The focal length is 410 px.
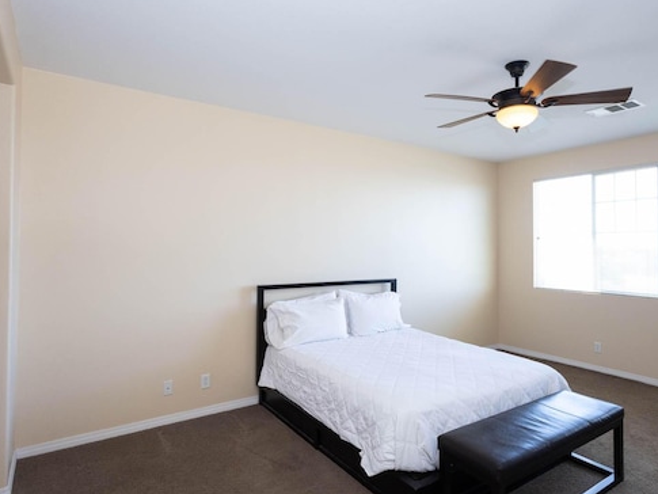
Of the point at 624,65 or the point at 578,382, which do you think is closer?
the point at 624,65

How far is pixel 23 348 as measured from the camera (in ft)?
9.69

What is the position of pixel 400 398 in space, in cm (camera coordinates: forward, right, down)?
(227, 41, 84)

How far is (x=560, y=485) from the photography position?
233 centimetres

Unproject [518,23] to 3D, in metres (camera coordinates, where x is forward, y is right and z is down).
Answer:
(2.07, 1.01, -1.19)

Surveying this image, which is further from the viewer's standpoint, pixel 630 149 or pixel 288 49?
pixel 630 149

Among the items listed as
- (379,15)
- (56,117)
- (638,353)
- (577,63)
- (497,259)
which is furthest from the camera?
(497,259)

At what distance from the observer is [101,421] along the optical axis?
3.17m

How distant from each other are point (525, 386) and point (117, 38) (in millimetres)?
3249

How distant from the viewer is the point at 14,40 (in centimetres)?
245

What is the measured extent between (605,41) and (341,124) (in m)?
2.29

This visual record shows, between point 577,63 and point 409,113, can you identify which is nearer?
point 577,63

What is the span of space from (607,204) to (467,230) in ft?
5.32

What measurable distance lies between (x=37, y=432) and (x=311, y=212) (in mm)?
2607

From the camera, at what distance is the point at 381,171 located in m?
4.49

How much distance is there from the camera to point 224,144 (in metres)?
3.61

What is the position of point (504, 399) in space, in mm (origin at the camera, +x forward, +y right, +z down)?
(2405, 1070, 928)

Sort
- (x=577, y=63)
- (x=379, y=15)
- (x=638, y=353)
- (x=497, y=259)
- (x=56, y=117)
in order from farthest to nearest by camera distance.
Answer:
(x=497, y=259) → (x=638, y=353) → (x=56, y=117) → (x=577, y=63) → (x=379, y=15)

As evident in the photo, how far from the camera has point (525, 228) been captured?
5.20 metres

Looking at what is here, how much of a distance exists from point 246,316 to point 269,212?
3.14 feet

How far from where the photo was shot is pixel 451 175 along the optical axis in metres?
5.06

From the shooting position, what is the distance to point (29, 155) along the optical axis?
2950 millimetres

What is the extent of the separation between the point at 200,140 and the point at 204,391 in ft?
6.84
